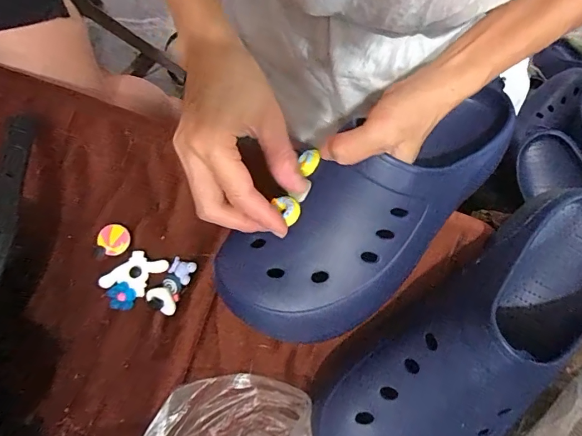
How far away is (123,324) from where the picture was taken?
394 millimetres

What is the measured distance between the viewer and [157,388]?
1.281ft

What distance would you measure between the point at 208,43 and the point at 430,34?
0.689ft

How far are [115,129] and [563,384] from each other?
44.8cm

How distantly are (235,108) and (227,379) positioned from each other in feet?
0.779

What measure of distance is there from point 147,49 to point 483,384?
869 millimetres

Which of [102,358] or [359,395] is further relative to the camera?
[102,358]

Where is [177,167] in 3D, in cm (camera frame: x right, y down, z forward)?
(-10.8, -5.1, 40.5)

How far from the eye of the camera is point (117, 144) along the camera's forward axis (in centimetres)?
40.8

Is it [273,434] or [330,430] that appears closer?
[330,430]

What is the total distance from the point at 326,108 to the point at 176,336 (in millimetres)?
294

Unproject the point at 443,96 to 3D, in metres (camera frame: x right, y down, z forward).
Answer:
(0.105, -0.084, 0.265)

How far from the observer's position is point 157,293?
0.385m

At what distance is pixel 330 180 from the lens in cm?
29.8

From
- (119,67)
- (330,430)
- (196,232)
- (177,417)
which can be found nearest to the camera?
(330,430)

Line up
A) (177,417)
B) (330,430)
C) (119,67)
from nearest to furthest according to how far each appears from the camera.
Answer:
(330,430) < (177,417) < (119,67)

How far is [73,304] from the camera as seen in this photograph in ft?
1.318

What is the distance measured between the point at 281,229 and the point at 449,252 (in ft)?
0.544

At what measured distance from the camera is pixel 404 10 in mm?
294

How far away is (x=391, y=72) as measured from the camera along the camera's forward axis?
38.8 cm

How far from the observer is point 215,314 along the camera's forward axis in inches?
15.15

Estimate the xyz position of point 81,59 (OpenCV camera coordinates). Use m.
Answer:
(-0.284, -0.219, 0.576)

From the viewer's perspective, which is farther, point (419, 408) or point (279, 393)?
point (279, 393)
